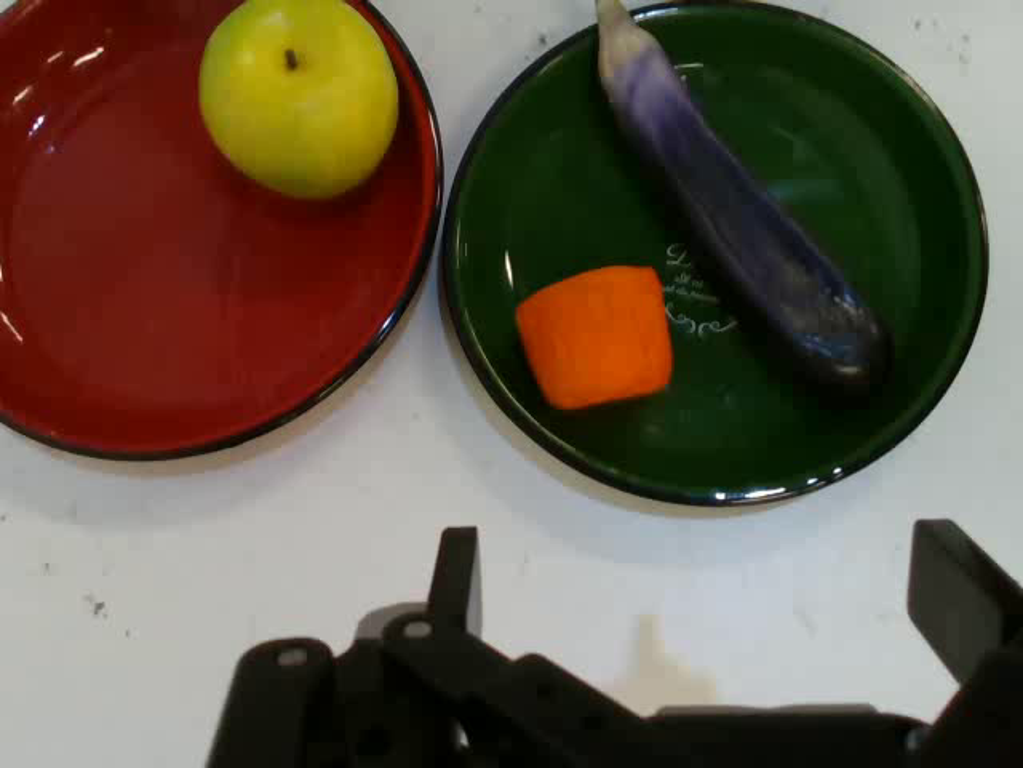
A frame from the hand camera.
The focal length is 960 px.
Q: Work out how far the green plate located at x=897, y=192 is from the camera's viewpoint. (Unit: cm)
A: Estimated at 43.5 cm.
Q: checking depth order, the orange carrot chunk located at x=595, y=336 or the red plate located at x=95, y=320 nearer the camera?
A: The orange carrot chunk is in front.
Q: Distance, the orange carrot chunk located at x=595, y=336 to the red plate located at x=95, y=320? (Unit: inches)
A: Around 9.3 in, point to point.
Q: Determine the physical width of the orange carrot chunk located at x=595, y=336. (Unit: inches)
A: Around 2.3 in across.
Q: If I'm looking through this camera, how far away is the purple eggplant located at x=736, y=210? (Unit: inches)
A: Somewhere near 16.0 in.
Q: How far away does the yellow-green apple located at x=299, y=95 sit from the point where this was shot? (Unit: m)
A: 0.397 m from the camera.
